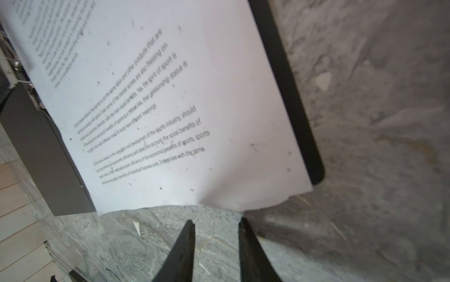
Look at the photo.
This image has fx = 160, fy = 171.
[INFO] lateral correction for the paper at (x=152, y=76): left by 3 cm
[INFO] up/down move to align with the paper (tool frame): up by 8 cm
